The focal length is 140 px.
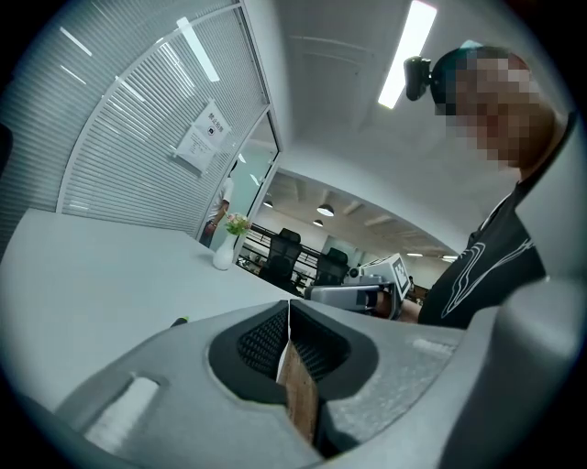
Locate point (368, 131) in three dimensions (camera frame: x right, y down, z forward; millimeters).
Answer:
(1641, -2205, 2387)

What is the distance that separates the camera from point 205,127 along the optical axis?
79.5cm

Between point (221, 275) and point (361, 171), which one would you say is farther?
point (361, 171)

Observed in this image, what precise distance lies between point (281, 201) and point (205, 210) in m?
4.004

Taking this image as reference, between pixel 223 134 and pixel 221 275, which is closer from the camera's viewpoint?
pixel 221 275

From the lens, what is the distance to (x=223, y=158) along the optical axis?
1144 millimetres

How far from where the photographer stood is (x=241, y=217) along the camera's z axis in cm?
69.1

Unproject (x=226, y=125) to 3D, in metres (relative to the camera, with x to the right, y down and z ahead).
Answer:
(-0.577, -0.932, 0.960)

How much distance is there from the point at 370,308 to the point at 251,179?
6.993 ft

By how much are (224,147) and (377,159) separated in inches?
107.85

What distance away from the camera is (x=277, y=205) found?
5104mm

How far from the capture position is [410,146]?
215.5cm

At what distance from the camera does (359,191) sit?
230.6 cm

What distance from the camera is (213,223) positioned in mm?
1477

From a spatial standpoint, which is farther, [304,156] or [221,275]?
[304,156]

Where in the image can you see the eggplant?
[179, 321]

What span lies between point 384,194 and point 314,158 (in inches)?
58.85

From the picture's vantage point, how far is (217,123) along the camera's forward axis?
2.851 ft
